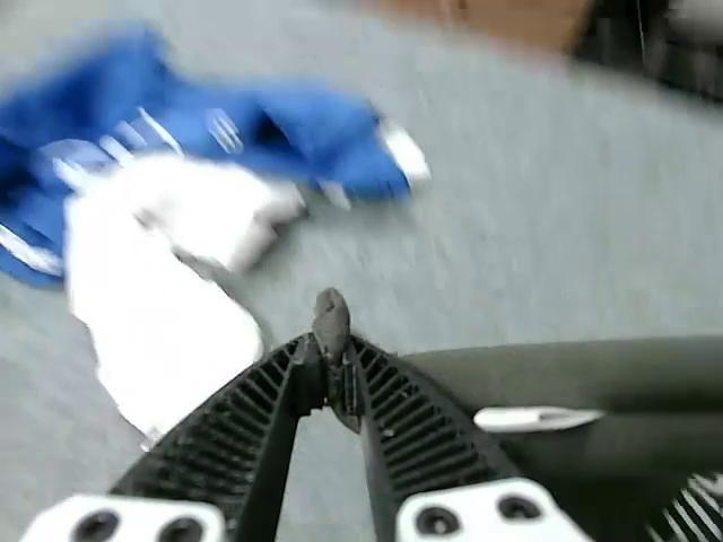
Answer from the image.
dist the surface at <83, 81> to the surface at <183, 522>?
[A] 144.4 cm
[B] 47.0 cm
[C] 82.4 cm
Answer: [B] 47.0 cm
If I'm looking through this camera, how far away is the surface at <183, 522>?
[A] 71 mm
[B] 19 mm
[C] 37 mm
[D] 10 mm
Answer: [A] 71 mm
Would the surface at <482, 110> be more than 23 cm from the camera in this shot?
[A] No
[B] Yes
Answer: [B] Yes
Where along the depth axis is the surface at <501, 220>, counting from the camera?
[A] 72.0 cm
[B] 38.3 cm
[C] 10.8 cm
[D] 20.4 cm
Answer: [B] 38.3 cm
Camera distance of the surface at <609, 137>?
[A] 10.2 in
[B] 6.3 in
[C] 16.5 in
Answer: [C] 16.5 in
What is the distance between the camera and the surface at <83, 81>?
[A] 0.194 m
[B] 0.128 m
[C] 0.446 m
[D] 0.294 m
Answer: [C] 0.446 m
